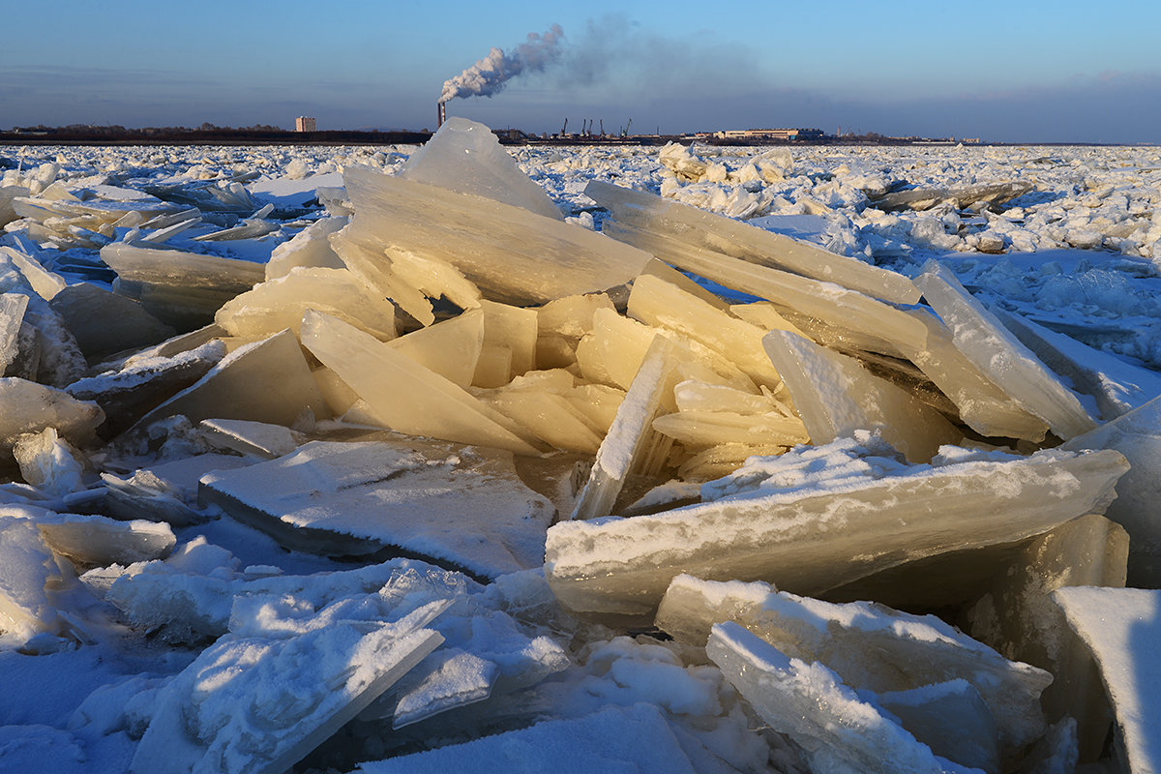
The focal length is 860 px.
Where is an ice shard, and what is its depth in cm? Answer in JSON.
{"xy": [823, 522], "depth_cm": 200.1}
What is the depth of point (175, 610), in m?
2.178
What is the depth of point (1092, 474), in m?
1.983
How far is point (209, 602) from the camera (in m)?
2.175
